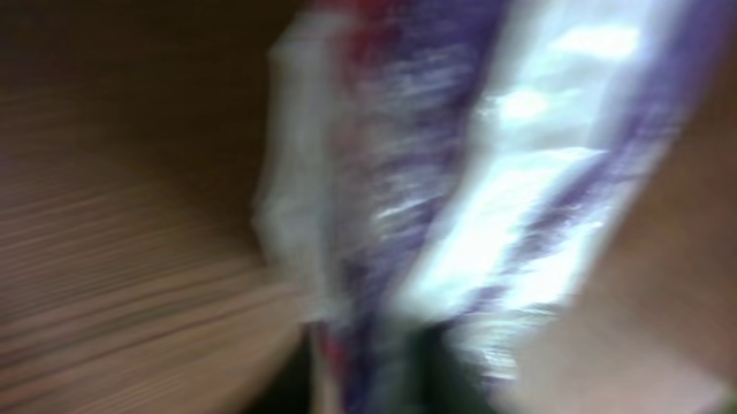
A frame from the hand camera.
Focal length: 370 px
Prompt: Find the depth of the point at (135, 193).
Response: 5.6 inches

Prompt: Distance from the point at (290, 390) to the point at (313, 24)?
Response: 5.4 inches

Prompt: How far is the point at (139, 188) from where the picture was taken?
Response: 5.6 inches

Prompt: What's the range from the camera to the point at (313, 24)?
Response: 5.9 inches

